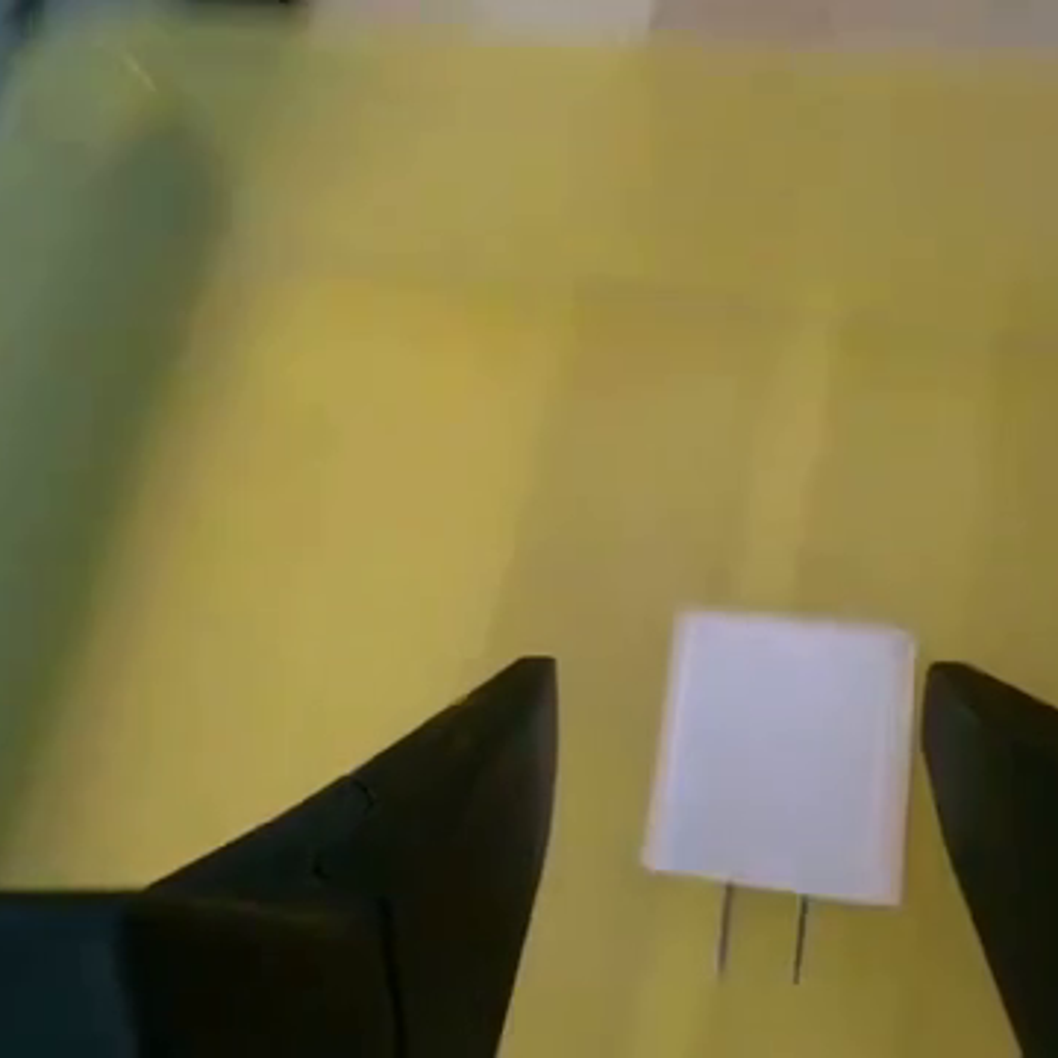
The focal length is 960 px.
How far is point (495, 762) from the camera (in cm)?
8.0
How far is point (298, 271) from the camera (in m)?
0.221
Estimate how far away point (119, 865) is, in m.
0.189
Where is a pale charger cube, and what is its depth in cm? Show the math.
Pixel: (783, 768)
Edges: (771, 888), (797, 619)
Apparent size = √((797 − 771)² + (888 − 619)²) = 270 px
Physical size ≈ 4.1 cm
Depth = focal length × physical size ÷ apparent size = 960 × 4.1 ÷ 270 = 14.6 cm
